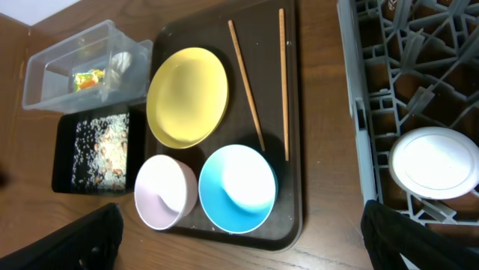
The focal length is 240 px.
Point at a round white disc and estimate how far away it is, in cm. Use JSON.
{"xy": [433, 162], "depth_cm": 19.1}
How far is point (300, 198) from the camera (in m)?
0.323
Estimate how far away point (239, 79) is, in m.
0.404
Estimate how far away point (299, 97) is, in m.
0.354
